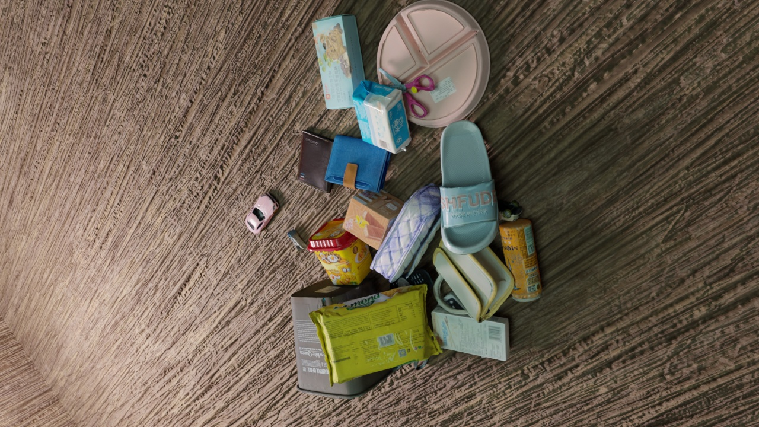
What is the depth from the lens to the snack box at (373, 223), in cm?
112.3
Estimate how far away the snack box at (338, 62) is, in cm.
107.8
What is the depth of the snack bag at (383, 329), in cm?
109.5
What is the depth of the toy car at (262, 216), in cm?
134.5
